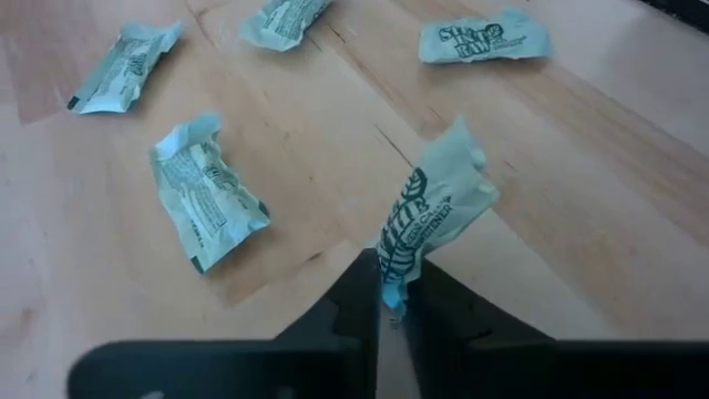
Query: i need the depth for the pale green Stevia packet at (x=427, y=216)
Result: Roughly 3.2 in.
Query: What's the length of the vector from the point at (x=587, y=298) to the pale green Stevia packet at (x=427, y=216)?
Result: Roughly 2.4 in.
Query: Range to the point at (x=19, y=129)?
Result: Roughly 5.9 in.
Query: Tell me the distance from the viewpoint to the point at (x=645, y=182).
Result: Roughly 4.8 in.
